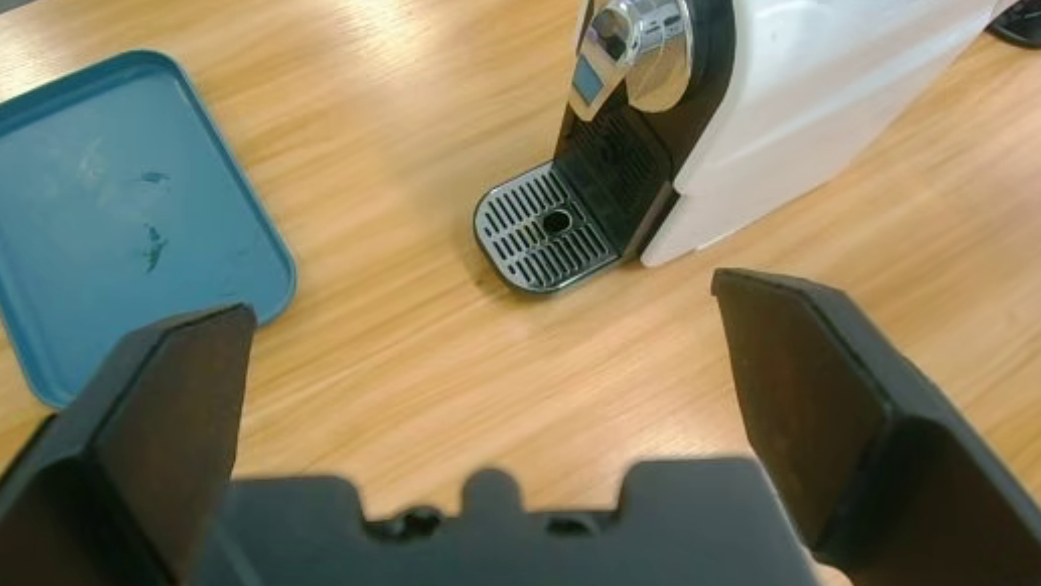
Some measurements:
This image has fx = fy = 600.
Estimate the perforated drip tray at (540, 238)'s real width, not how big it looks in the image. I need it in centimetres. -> That'd be about 7.3 centimetres.
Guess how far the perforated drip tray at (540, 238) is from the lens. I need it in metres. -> I'd estimate 0.391 metres.
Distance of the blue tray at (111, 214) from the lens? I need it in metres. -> The blue tray at (111, 214) sits about 0.401 metres away.
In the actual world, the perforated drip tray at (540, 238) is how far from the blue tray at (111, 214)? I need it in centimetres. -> 28.8 centimetres or so.
